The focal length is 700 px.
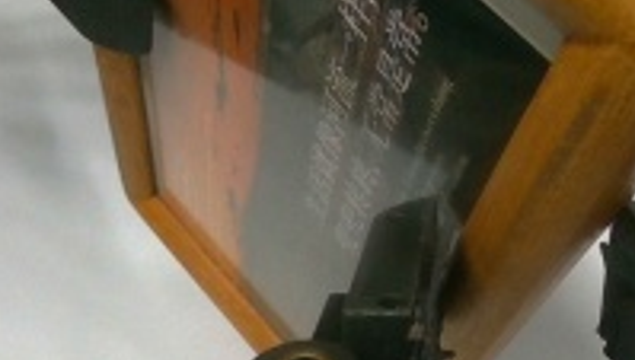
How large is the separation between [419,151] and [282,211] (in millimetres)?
84

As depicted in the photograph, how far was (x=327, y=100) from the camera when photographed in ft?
0.398

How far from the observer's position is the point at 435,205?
0.323 feet

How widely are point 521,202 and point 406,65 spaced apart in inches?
0.95

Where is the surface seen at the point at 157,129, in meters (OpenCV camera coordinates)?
(-0.046, -0.015, 0.221)

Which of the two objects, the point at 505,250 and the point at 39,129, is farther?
the point at 39,129

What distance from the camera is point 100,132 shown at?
1.003 feet

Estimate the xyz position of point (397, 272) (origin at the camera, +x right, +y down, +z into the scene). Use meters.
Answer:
(0.010, 0.011, 0.081)

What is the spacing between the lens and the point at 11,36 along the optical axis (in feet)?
1.153

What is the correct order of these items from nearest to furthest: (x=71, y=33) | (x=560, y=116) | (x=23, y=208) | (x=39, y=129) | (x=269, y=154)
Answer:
(x=560, y=116) → (x=269, y=154) → (x=23, y=208) → (x=39, y=129) → (x=71, y=33)

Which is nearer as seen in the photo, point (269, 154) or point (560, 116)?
point (560, 116)

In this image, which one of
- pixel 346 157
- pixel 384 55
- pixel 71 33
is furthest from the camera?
pixel 71 33

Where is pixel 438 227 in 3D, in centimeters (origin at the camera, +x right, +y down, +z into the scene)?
(1.7, 0.7, 9.6)

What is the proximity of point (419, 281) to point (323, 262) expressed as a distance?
0.091m

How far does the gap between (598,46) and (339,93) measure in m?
0.054

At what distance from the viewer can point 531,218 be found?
0.082m

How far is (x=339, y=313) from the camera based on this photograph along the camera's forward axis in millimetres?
81

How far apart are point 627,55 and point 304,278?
0.401ft

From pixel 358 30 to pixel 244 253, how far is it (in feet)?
0.393

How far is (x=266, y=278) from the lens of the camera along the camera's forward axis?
0.202 m

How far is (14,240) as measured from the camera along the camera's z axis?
0.273m

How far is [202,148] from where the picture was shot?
20.0 cm
